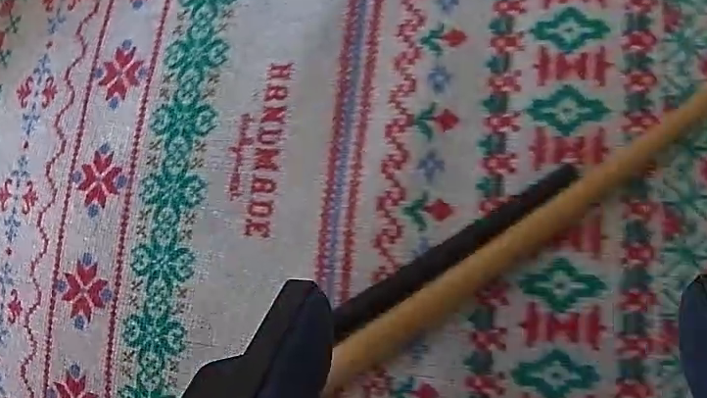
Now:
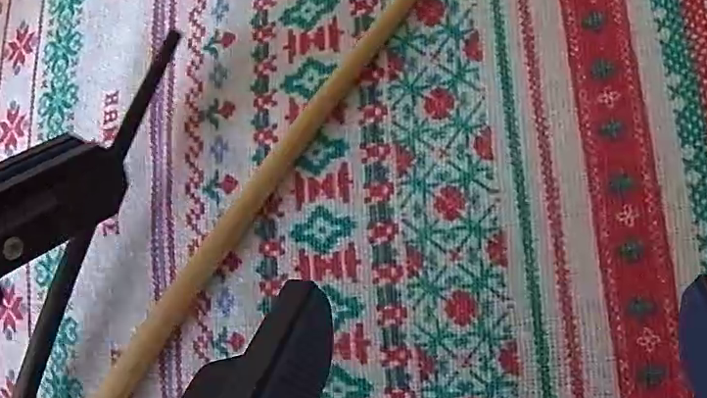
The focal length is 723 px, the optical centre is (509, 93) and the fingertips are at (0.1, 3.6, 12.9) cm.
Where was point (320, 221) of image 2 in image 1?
[560, 274]
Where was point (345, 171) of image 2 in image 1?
[599, 221]
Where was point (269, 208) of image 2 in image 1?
[503, 259]
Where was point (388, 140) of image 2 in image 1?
[656, 199]
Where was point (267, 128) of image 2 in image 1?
[501, 155]
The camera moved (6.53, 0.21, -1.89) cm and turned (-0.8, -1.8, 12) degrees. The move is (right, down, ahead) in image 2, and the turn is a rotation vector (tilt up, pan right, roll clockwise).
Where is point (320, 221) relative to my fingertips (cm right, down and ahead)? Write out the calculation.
In image 1: (560, 274)
Lens distortion: small
Without the rotation = (560, 274) rotated by (0.8, 1.8, -12) degrees = (618, 247)
Shift in x = 618 - 320 = 298 px
Pixels from centre = 618 - 509 = 109 px
Depth = (focal length * move right - pixels from centre * move ahead) / shift = (723 * 6.53 - 109 * (-1.89)) / 298 = (4721.19 - (-206.01)) / 298 = 4927.2 / 298 = 16.5 cm
Right of the camera: about -4.5 cm
Down from the camera: about 3.0 cm
From the fingertips = (right, down, depth) - fingertips = (-4.5, 3.0, 16.5) - (0.1, 3.6, 12.9) = (-4.6, -0.6, 3.6) cm
Between the fingers? no
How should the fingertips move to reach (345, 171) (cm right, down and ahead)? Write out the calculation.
In image 1: (599, 221)
Lens distortion: small
Without the rotation = (599, 221) rotated by (0.8, 1.8, -12) degrees = (645, 187)
Shift in x = 645 - 345 = 300 px
Pixels from centre = 645 - 509 = 136 px
Depth = (focal length * move right - pixels from centre * move ahead) / shift = (723 * 6.53 - 136 * (-1.89)) / 300 = (4721.19 - (-257.04)) / 300 = 4978.23 / 300 = 16.6 cm
Right of the camera = (x - centre x) * depth / focal length = (345 - 509) * 16.6 / 723 = -3.8 cm
Down from the camera = (y - centre y) * depth / focal length = (171 - 93) * 16.6 / 723 = 1.8 cm
From the fingertips = (right, down, depth) - fingertips = (-3.8, 1.8, 16.6) - (0.1, 3.6, 12.9) = (-3.9, -1.8, 3.7) cm
Between the fingers? no
